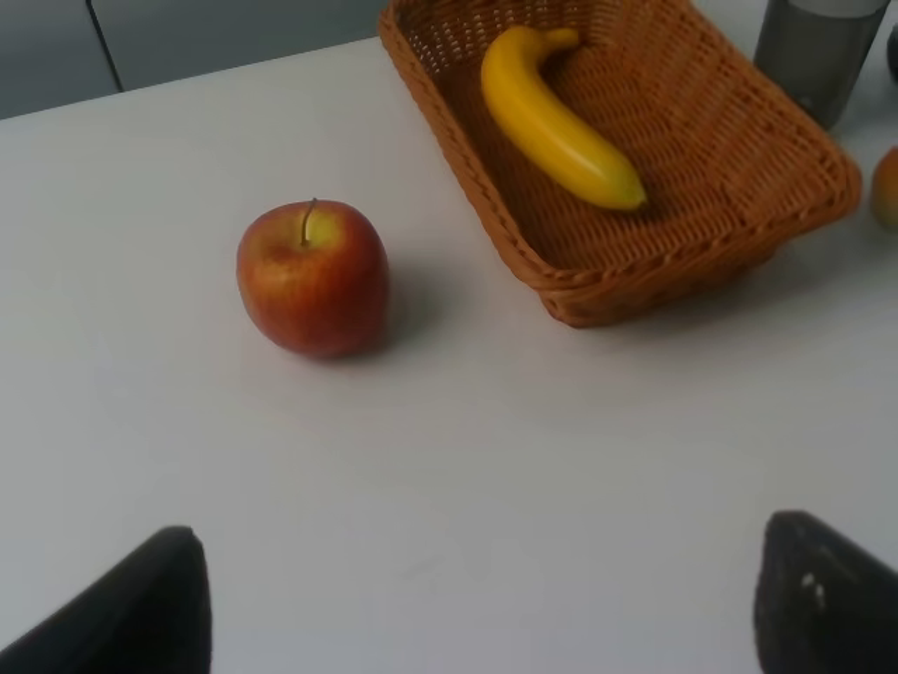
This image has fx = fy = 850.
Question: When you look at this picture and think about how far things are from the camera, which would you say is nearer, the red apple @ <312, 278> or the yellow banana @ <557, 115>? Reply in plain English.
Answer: Comparing the red apple @ <312, 278> and the yellow banana @ <557, 115>, the smaller distance from the camera belongs to the red apple.

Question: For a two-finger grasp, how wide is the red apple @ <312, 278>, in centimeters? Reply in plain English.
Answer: Width-wise, the red apple @ <312, 278> comes in at 7.6 centimeters.

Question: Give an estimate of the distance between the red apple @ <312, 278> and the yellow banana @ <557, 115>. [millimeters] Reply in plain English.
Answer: The distance of the red apple @ <312, 278> from the yellow banana @ <557, 115> is about 200 millimeters.

